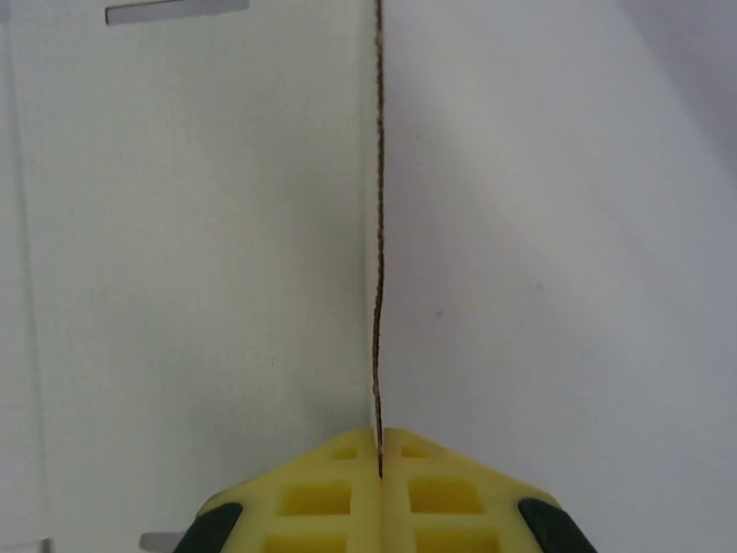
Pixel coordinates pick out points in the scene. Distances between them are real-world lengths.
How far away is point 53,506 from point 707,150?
0.483 metres

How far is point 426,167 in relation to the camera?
0.778ft

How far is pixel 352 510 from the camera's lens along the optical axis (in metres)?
0.063

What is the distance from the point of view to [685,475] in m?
0.285

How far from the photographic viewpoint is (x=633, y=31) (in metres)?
0.358

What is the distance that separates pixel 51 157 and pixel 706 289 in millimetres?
409

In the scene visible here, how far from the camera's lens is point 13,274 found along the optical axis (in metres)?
0.149

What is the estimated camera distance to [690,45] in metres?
0.375

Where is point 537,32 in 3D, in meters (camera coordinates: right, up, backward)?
(0.113, 0.165, -0.301)

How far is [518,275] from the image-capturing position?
0.827ft

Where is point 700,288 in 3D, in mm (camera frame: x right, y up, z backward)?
(245, -9, -331)

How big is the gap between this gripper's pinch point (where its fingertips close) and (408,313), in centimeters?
12.4

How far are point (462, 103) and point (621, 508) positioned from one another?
0.249 metres

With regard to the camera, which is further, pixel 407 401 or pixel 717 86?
pixel 717 86

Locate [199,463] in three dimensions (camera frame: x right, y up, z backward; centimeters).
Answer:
(-6.0, -6.6, -15.7)

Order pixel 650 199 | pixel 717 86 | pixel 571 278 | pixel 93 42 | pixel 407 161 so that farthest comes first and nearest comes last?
pixel 717 86, pixel 650 199, pixel 571 278, pixel 407 161, pixel 93 42

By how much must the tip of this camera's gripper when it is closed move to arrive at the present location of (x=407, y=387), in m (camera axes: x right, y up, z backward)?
(0.016, -0.016, -0.114)

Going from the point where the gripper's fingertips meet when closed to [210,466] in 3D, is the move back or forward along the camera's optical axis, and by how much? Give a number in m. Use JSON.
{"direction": "forward", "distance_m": 0.064}

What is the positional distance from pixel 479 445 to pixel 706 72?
1.250ft

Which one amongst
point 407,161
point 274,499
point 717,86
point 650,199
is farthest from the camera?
point 717,86

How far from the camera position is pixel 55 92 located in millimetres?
161

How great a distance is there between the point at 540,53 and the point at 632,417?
242 millimetres

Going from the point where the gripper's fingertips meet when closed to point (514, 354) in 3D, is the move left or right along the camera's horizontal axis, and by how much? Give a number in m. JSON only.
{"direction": "right", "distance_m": 0.076}

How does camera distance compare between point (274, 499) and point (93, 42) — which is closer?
point (274, 499)

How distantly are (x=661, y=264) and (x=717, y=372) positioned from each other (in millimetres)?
90

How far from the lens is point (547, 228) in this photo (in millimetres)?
270

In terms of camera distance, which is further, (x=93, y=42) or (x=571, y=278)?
(x=571, y=278)
